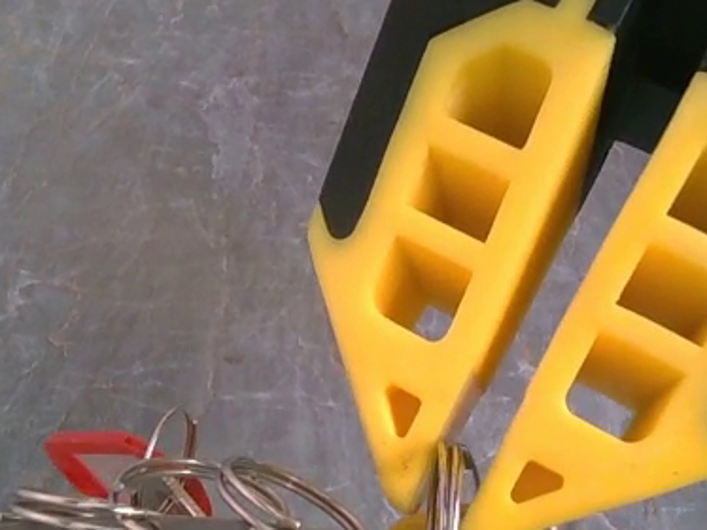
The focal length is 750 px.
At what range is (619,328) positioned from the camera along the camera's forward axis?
8.0cm

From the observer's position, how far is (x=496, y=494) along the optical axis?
0.09 m

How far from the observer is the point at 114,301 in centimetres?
35.6

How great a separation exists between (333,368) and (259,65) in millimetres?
240

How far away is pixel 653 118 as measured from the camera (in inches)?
4.91

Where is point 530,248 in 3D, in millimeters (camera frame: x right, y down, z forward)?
(21, -2, 85)

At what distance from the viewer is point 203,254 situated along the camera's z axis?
38.2 cm

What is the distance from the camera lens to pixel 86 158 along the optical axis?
1.375 feet

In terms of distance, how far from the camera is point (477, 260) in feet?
0.28

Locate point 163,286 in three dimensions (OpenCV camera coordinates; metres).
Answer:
(-0.090, 0.011, 0.366)

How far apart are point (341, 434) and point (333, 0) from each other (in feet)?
1.19

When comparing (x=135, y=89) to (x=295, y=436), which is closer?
(x=295, y=436)

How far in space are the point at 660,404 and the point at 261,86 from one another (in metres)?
0.43

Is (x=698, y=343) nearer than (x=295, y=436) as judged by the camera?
Yes

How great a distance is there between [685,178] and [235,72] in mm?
443

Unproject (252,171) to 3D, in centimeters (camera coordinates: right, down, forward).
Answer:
(-5.5, -5.2, 43.0)

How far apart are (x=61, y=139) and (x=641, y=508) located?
354mm

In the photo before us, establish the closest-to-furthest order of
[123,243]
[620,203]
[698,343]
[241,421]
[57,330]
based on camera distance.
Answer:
1. [698,343]
2. [241,421]
3. [57,330]
4. [123,243]
5. [620,203]

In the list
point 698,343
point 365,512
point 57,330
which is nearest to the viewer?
point 698,343

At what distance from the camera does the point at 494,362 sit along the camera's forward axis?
99mm

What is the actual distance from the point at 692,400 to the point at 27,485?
278mm

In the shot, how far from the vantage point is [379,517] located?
297 mm

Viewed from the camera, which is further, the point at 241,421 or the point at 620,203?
the point at 620,203
